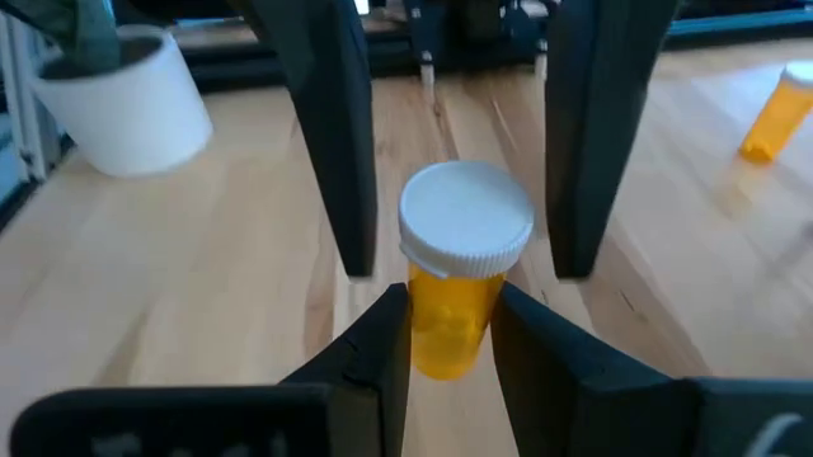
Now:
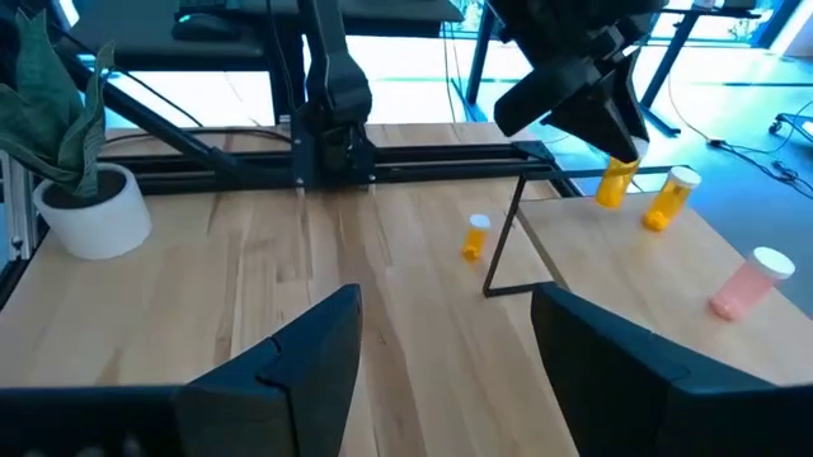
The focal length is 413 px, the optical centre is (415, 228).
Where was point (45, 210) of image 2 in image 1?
[40, 89]
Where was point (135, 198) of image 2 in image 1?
[179, 76]
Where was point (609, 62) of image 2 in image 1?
moved
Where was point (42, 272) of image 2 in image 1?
[56, 195]
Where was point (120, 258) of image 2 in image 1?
[163, 174]
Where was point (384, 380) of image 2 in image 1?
hidden
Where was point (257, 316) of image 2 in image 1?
[378, 262]
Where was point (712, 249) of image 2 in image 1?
out of view
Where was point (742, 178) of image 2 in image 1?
out of view
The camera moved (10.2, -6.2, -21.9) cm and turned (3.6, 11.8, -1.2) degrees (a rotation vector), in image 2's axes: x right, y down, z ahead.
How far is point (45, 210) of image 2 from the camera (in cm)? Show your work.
In image 1: (40, 89)
Lens distortion: small
Corrected for the turn = (40, 89) rotated by (-3.6, -11.8, 1.2) degrees = (-138, 76)
Shift in x = -138 - 45 = -183 px
Pixels from centre = -138 - 415 = -553 px
Depth = (focal length × move right - pixels from centre × move ahead) / shift = (413 × 10.2 - (-553) × (-21.9)) / (-183) = (4212.6 - 12110.7) / (-183) = -7898.1 / (-183) = 43.2 cm
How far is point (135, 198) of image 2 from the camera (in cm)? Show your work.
In image 1: (179, 76)
Lens distortion: small
Corrected for the turn = (179, 76) rotated by (-3.6, -11.8, 1.2) degrees = (61, 77)
Shift in y = 77 - 198 = -121 px
Pixels from centre = 77 - 228 = -151 px
Depth = (focal length × move down - pixels from centre × move ahead) / shift = (413 × (-6.2) - (-151) × (-21.9)) / (-121) = (-2560.6 - 3306.9) / (-121) = -5867.5 / (-121) = 48.5 cm
